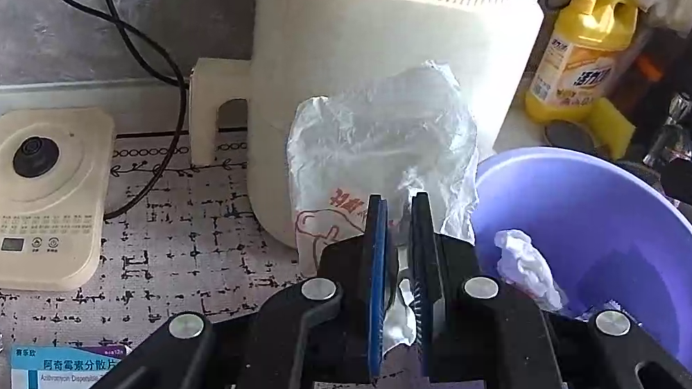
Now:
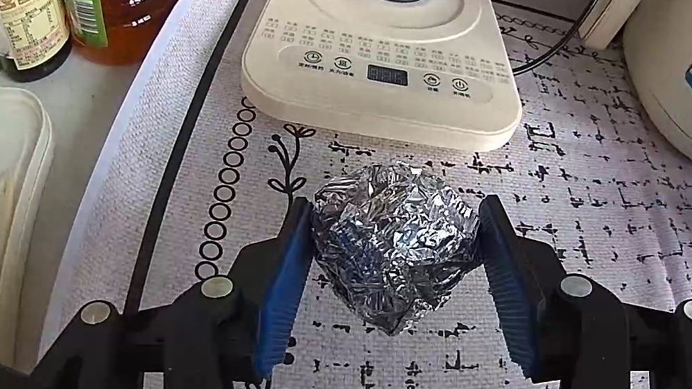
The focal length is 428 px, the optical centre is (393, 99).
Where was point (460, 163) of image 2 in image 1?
[68, 298]
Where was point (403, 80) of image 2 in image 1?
[21, 246]
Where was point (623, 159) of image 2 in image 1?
[216, 270]
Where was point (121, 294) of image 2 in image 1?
out of view
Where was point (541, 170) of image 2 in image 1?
[127, 295]
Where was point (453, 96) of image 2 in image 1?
[47, 253]
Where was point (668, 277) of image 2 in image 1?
hidden
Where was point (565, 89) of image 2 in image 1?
[174, 212]
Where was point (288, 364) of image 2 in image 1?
out of view
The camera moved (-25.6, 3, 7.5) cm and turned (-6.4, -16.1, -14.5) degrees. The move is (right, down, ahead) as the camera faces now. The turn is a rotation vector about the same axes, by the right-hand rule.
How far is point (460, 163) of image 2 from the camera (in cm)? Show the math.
In image 1: (68, 298)
Lens distortion: too large to triangulate
Estimated depth ≈ 25.2 cm
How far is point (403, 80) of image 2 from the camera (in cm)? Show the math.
In image 1: (21, 246)
Lens distortion: too large to triangulate
Estimated depth ≈ 24.9 cm
